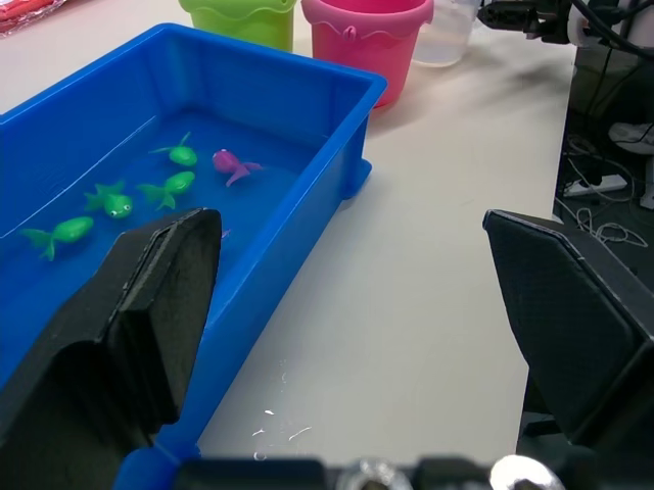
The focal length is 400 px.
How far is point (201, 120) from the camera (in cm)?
34.2
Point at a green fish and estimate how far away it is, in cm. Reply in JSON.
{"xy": [76, 229], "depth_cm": 25.8}
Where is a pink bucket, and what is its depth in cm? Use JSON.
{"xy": [366, 35], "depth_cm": 30.4}
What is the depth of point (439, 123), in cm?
38.0
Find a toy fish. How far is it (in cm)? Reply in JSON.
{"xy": [117, 204], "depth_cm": 27.4}
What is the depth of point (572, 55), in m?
0.469
